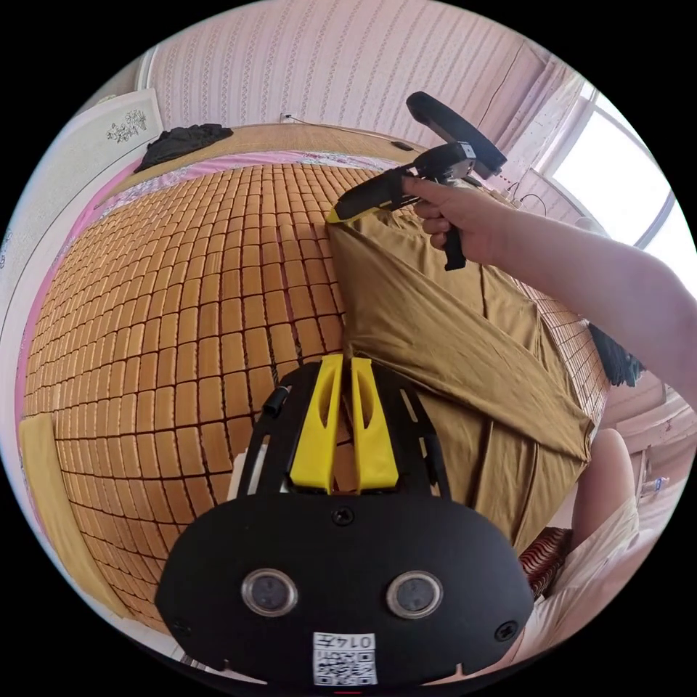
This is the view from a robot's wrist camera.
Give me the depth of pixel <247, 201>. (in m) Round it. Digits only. 0.28
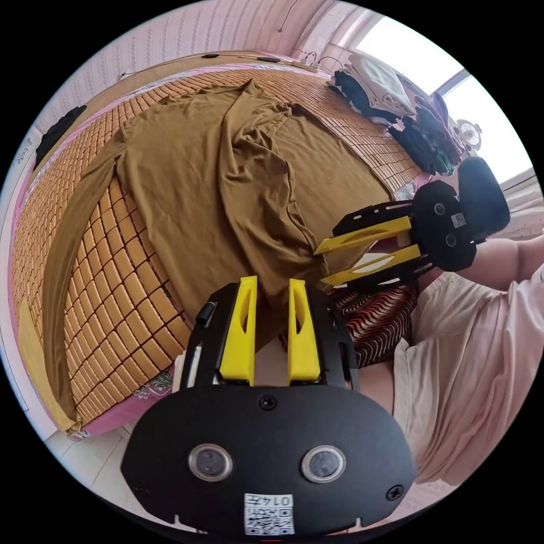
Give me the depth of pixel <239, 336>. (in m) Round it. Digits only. 0.08
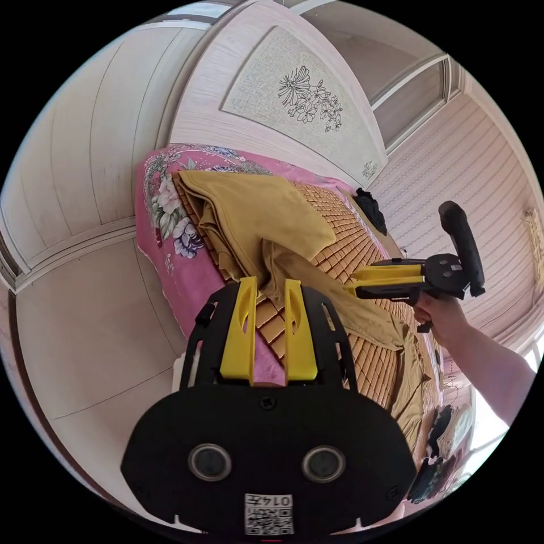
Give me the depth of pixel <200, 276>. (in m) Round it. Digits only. 0.22
